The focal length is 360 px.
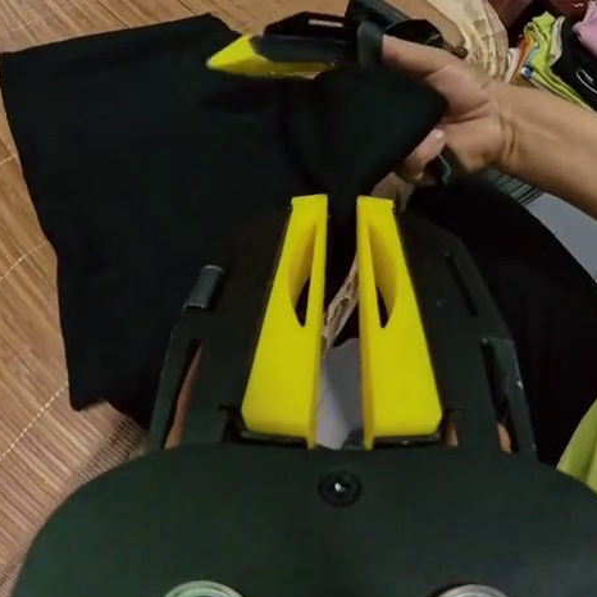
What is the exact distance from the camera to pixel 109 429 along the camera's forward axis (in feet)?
0.52

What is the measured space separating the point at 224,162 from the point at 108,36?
15.1 centimetres

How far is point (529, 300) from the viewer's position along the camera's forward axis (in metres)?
0.28

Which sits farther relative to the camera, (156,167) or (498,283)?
(498,283)

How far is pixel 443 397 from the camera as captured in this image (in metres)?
0.07

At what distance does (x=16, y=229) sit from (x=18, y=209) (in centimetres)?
1.2

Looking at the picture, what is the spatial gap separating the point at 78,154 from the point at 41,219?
1.72 inches

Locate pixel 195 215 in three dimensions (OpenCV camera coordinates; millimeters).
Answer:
(-59, -45, 198)

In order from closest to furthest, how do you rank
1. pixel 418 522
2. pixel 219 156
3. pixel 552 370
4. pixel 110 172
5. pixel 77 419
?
1. pixel 418 522
2. pixel 77 419
3. pixel 110 172
4. pixel 219 156
5. pixel 552 370

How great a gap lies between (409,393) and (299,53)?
0.20 m

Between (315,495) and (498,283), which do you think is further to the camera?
(498,283)

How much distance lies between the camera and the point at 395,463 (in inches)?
2.22

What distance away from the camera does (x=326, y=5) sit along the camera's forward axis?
36.8cm

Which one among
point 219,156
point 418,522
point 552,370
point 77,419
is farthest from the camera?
point 552,370

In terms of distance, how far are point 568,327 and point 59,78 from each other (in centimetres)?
45.1

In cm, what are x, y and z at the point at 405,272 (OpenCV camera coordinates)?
(2.7, -0.6, 9.0)

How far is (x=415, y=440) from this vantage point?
0.218 ft

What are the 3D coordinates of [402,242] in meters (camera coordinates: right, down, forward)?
(0.029, -0.015, 0.097)

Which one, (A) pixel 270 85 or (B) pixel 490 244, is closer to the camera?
(A) pixel 270 85

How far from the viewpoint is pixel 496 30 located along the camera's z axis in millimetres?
576

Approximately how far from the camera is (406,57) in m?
0.18

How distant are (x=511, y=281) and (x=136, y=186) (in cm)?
30.5

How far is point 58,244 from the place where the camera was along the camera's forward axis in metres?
0.17
